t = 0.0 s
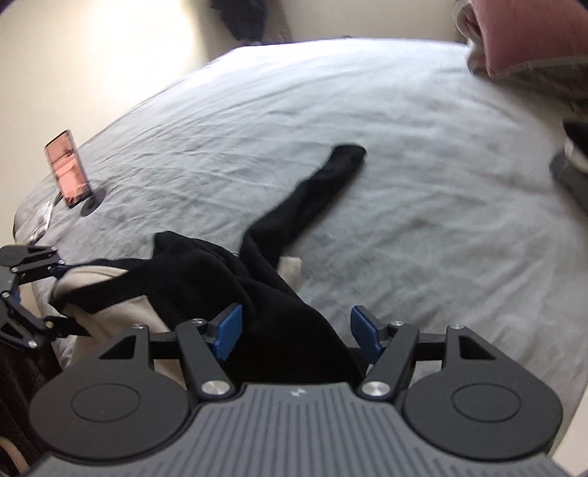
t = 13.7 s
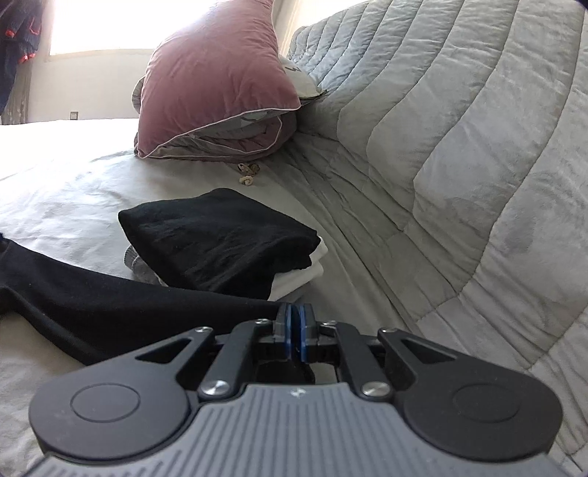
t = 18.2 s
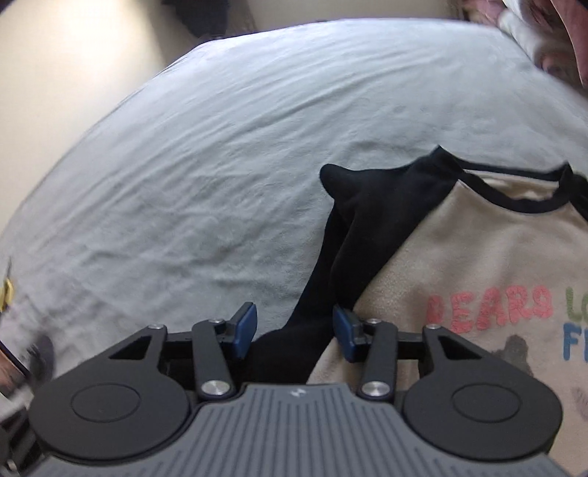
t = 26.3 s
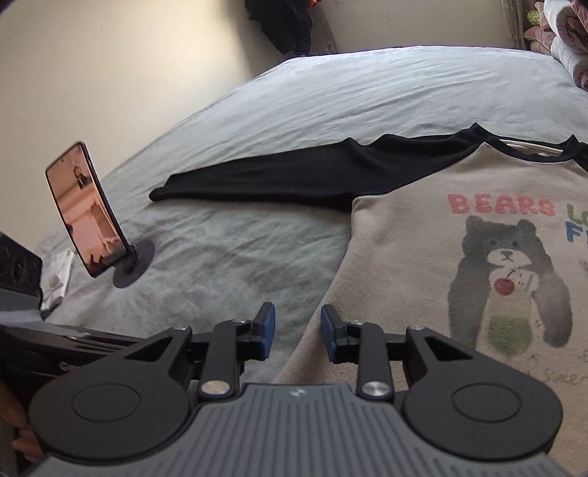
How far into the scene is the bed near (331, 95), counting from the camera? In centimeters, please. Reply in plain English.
58.3 cm or so.

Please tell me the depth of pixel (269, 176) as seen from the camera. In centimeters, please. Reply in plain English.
Maybe 35.7 cm.

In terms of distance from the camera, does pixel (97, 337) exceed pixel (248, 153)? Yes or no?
no

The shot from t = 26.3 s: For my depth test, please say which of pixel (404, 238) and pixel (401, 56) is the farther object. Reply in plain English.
Pixel (401, 56) lies farther out.

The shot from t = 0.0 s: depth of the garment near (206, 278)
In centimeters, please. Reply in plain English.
Looks like 15.5 cm.

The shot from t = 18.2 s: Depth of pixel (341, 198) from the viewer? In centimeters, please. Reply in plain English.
Pixel (341, 198) sits about 18.4 cm away.

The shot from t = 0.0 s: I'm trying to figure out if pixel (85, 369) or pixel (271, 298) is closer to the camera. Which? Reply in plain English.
Pixel (85, 369) is closer to the camera.

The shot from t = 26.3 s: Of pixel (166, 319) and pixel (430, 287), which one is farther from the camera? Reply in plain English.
That's pixel (166, 319).

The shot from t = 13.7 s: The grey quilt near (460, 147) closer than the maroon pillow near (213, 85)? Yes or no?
yes

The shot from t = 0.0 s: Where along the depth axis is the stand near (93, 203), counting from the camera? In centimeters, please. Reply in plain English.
Around 48.9 cm.

